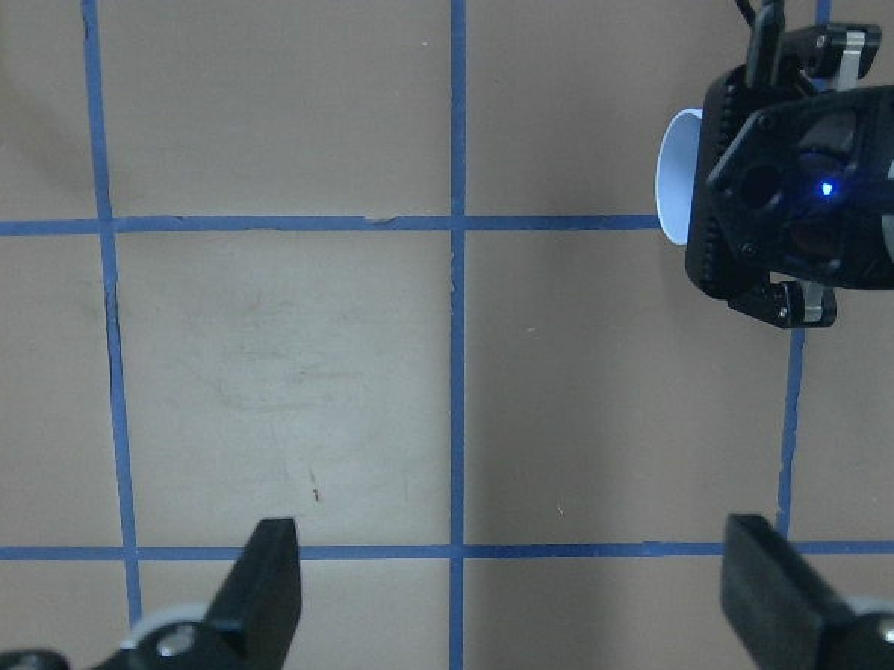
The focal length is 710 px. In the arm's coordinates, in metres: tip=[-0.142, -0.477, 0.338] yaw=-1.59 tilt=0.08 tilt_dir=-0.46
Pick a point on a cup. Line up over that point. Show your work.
Cup: at (673, 171)
Where the gripper would land: (470, 348)
Error right in the image ≈ 0.126 m
Error up in the image ≈ 0.113 m
Image right, in the arm's axes = (cos(yaw), sin(yaw)) = (cos(-1.59), sin(-1.59)) = (-0.019, -1.000)
Image up, in the arm's axes = (-sin(yaw), cos(yaw)) = (1.000, -0.019)
Move = error right · image right + error up · image up = 0.126 · (-0.019, -1.000) + 0.113 · (1.000, -0.019) = (0.111, -0.128) m
Goal = tip + move = (-0.142, -0.477) + (0.111, -0.128) = (-0.031, -0.605) m
Distance to move = √(0.111² + (-0.128)²) = 0.169 m
Lined up before the move (within 0.02 m)? 0.169 ≥ 0.02, so no
